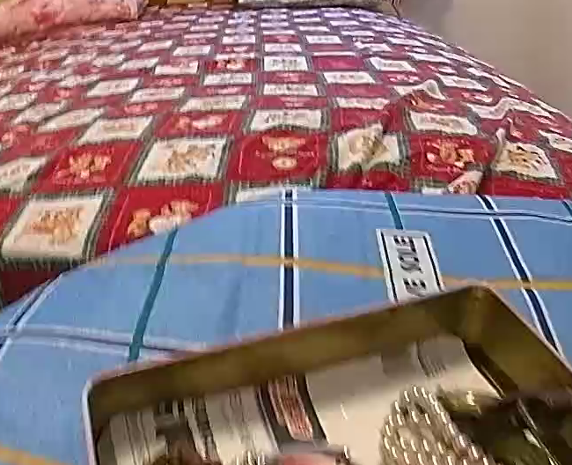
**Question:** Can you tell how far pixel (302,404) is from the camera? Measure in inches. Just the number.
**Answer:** 9.5

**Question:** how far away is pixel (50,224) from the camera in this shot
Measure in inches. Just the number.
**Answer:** 17.1

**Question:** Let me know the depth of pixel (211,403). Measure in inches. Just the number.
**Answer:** 9.0

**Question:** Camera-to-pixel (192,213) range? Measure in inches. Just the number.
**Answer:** 17.3

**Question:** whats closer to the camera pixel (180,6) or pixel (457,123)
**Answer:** pixel (457,123)

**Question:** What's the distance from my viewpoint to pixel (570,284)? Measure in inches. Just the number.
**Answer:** 12.9

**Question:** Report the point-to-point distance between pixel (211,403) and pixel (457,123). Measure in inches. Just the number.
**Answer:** 19.0

